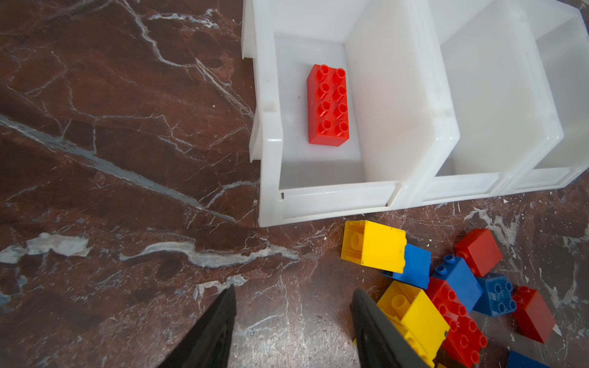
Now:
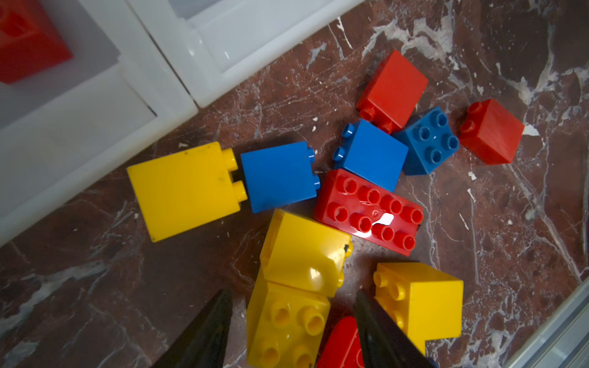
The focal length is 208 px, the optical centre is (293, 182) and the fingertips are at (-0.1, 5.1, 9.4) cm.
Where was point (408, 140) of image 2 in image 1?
[485, 286]
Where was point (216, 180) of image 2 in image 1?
[398, 250]
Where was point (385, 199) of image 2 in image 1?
[467, 316]
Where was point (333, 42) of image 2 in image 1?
[451, 203]
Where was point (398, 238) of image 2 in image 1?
[468, 349]
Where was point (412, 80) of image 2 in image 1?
[494, 251]
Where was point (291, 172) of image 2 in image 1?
[419, 266]
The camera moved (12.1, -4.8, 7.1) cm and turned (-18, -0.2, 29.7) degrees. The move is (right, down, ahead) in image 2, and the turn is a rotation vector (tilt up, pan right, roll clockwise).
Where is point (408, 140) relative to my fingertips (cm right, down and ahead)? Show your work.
Match in image 1: (485, 286)
Lens distortion: small
With the camera's turn undone = (485, 286) rotated by (18, 0.2, -29.7) degrees = (490, 114)
Disparity in x = 490 - 408 = 82 px
Pixels from centre = 490 - 293 = 197 px
Depth = (focal length · move right - pixels from centre · move ahead) / disparity = (208 · 12.1 - 197 · 7.1) / 82 = (2516.8 - 1398.7) / 82 = 1118.1 / 82 = 13.6 cm
Right of the camera ≈ 7.5 cm
Down from the camera ≈ -2.6 cm
Offset = (right, down, depth) - fingertips = (7.5, -2.6, 13.6) - (-0.1, 5.1, 9.4) = (7.6, -7.7, 4.2) cm
If I closed now, would that point be between the fingertips? no
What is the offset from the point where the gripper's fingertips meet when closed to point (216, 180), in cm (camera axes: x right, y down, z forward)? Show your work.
Match in image 1: (398, 250)
Lens distortion: small
With the camera's turn undone = (398, 250) rotated by (18, 0.2, -29.7) degrees = (401, 126)
Disparity in x = 401 - 216 = 185 px
Pixels from centre = 401 - 293 = 108 px
Depth = (focal length · move right - pixels from centre · move ahead) / disparity = (208 · 12.1 - 108 · 7.1) / 185 = (2516.8 - 766.8) / 185 = 1750 / 185 = 9.5 cm
Right of the camera = (x - centre x) · depth / focal length = (216 - 293) · 9.5 / 208 = -3.5 cm
Down from the camera = (y - centre y) · depth / focal length = (180 - 182) · 9.5 / 208 = -0.1 cm
Offset = (right, down, depth) - fingertips = (-3.5, -0.1, 9.5) - (-0.1, 5.1, 9.4) = (-3.4, -5.2, 0.1) cm
If I closed now, would that point be between the fingertips? no
